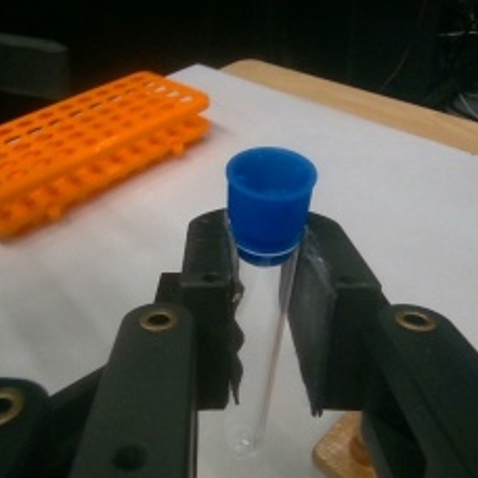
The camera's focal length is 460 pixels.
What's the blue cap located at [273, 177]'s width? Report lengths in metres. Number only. 0.012
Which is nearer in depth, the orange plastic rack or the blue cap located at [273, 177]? blue cap
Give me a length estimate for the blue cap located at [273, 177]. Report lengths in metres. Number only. 0.019
